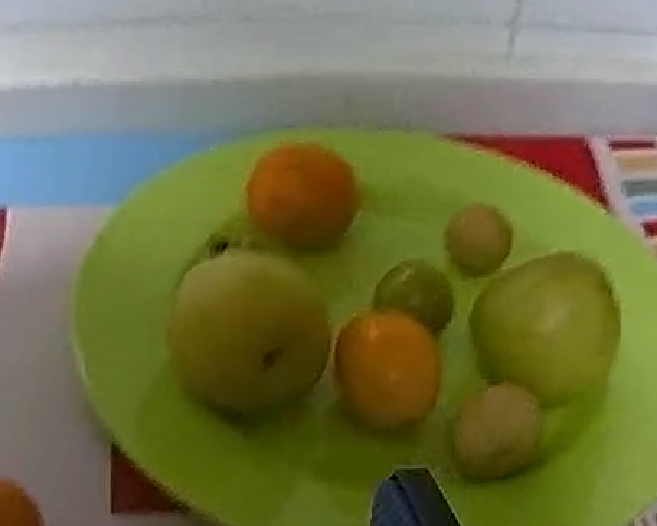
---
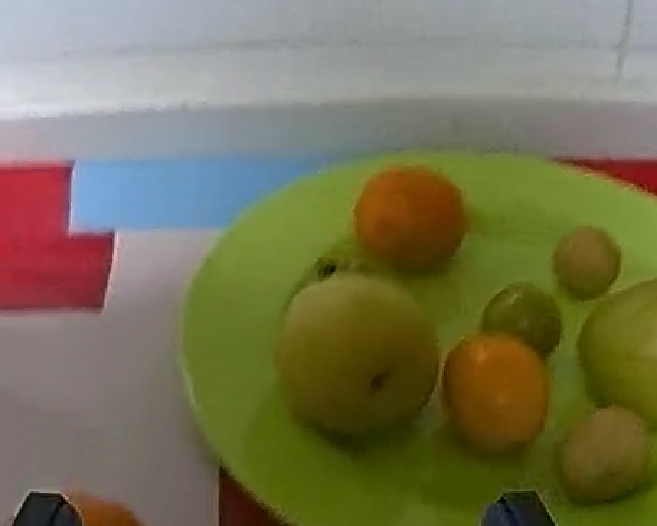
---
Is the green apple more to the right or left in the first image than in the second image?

Left

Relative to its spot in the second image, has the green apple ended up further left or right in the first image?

Left

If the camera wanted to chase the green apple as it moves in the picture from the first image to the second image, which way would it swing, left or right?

Right

